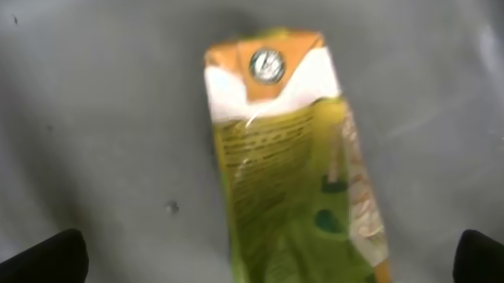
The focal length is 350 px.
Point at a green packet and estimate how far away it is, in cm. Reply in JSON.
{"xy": [310, 248], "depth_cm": 10.9}
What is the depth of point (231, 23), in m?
0.154
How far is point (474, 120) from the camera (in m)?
0.166
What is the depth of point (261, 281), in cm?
10.4
